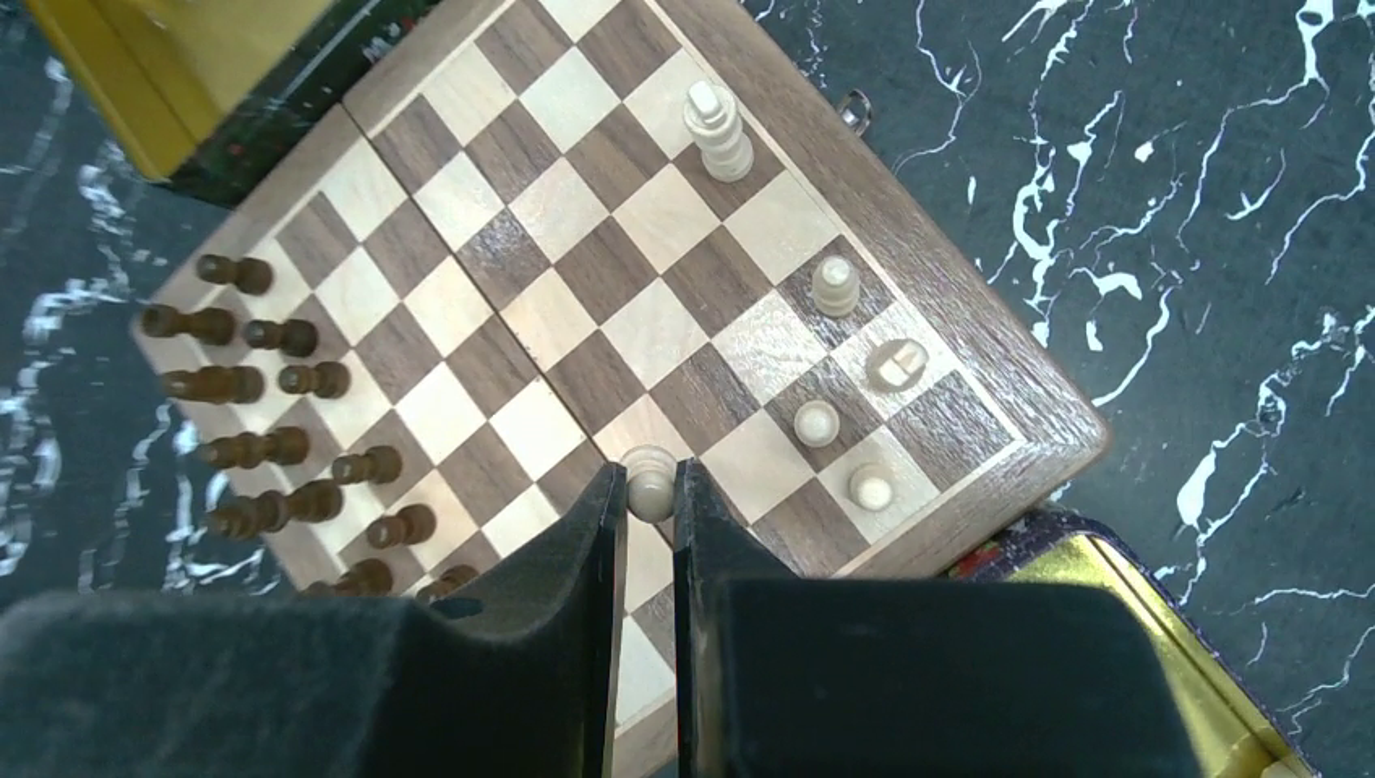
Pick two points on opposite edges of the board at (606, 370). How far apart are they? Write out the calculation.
True span ≈ 24.2 cm
Edges: (388, 560), (863, 148)
Span in the image = sqrt((863 - 388)^2 + (560 - 148)^2) = 629 px
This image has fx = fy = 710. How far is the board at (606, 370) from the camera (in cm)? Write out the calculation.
Depth = focal length * true span / span in the image = 710 * 24.2 / 629 = 27.3 cm
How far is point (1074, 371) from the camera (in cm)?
25.3
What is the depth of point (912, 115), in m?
0.266
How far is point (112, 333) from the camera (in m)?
0.344
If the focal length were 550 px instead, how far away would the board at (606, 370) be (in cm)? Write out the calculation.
Depth = focal length * true span / span in the image = 550 * 24.2 / 629 = 21.2 cm
